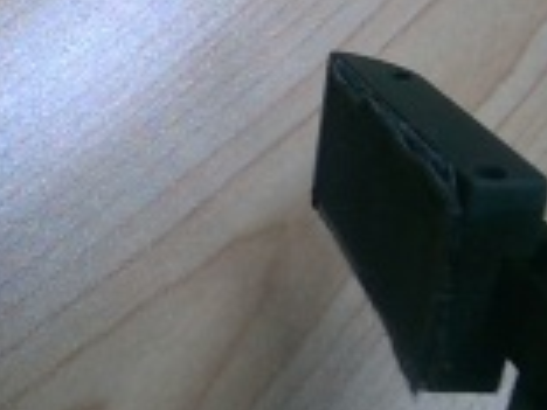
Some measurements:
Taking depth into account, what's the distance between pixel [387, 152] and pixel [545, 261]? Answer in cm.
1.9 cm
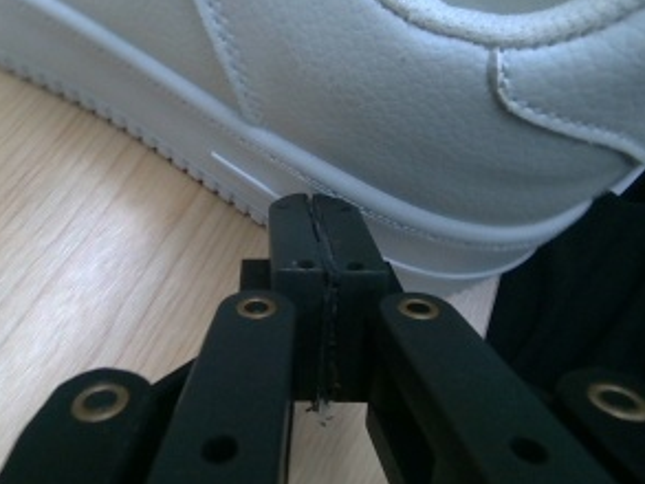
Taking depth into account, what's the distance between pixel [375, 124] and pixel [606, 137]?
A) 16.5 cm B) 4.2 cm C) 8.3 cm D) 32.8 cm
B) 4.2 cm
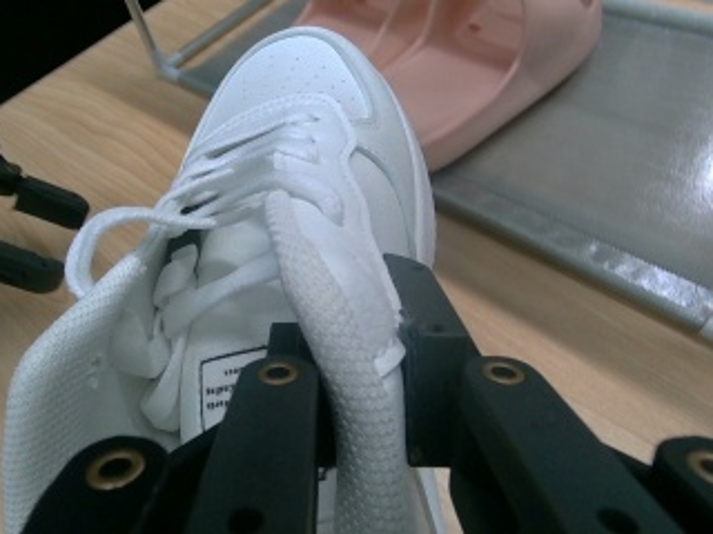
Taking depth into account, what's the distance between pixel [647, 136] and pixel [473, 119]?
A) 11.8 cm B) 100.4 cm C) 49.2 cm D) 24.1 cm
A) 11.8 cm
